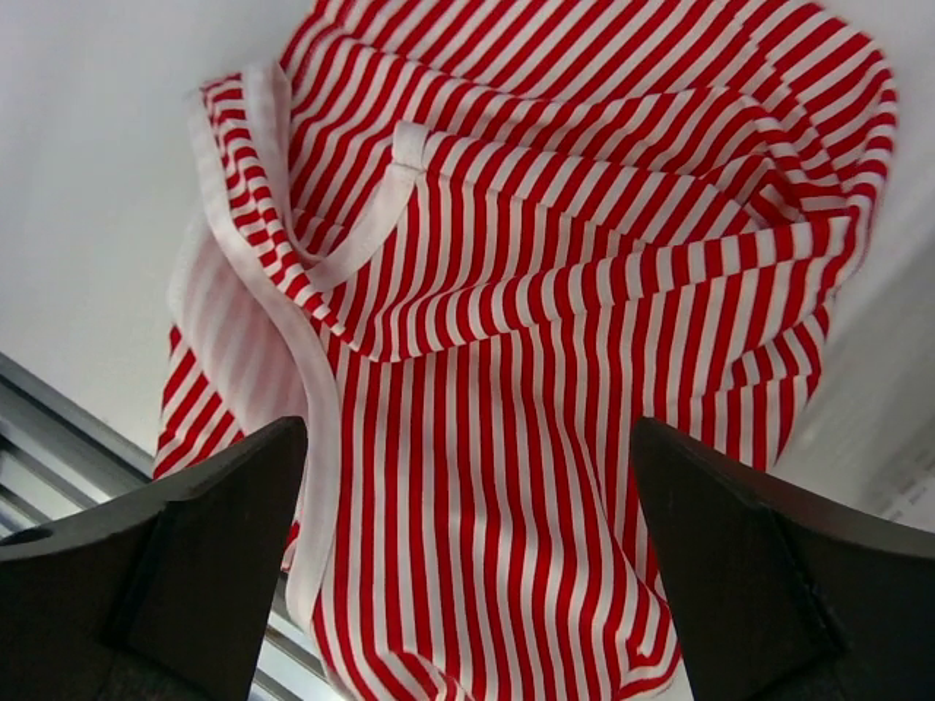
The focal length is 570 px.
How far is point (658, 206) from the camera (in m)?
0.208
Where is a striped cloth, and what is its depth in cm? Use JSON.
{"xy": [498, 232], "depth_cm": 22.1}
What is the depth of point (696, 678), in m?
0.109
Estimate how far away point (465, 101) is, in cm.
22.4
